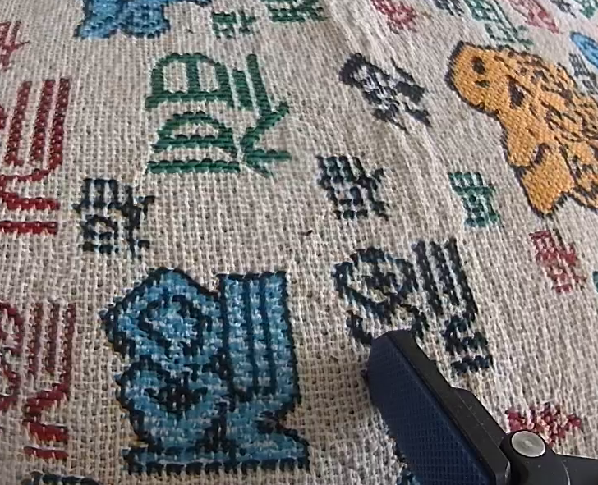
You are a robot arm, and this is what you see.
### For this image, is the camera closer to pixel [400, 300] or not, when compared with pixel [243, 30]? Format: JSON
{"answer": true}

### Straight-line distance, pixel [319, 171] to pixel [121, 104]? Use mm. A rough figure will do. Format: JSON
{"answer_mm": 64}

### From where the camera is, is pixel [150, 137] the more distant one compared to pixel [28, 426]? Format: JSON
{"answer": true}

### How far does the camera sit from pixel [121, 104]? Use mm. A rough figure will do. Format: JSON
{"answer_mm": 146}

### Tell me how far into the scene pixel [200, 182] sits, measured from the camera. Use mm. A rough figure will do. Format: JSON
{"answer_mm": 137}

